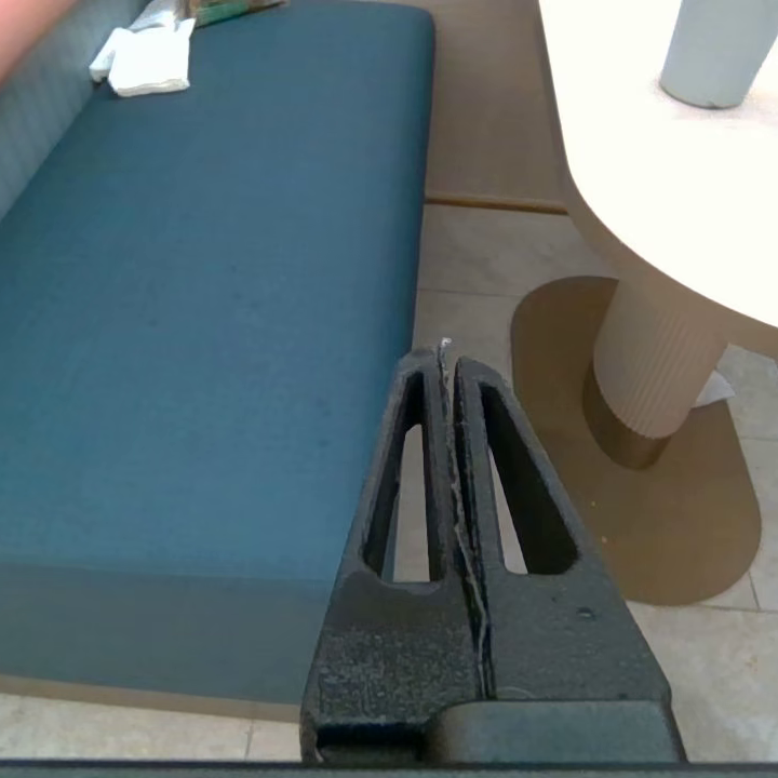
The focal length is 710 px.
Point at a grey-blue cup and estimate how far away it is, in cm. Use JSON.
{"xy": [706, 36], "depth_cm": 46.5}
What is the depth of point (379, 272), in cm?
83.1
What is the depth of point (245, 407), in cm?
69.2
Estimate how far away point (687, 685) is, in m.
1.029
